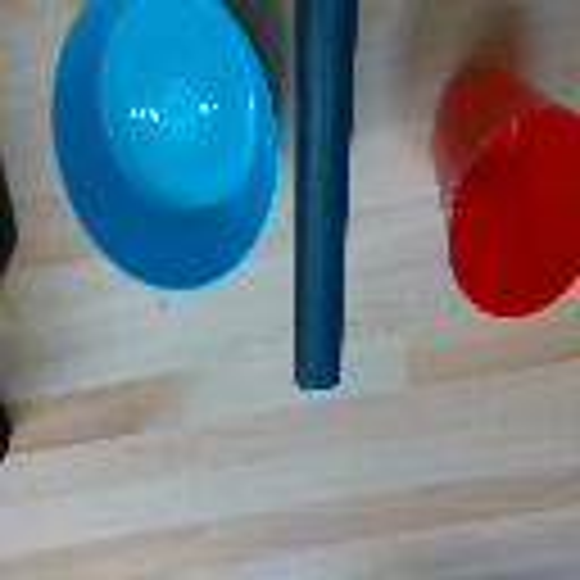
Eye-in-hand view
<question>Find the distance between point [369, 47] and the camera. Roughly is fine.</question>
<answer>360 millimetres</answer>
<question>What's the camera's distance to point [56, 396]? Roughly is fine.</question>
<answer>431 millimetres</answer>
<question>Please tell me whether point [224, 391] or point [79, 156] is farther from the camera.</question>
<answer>point [224, 391]</answer>
